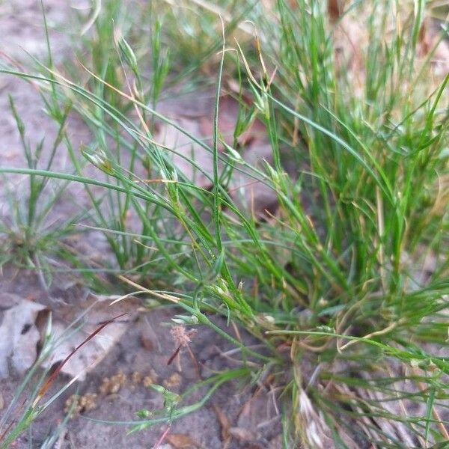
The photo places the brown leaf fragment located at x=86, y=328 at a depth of 283 millimeters.
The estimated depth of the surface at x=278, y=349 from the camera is 283 millimeters.
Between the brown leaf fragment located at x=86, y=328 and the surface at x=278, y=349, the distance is 66 millimeters.
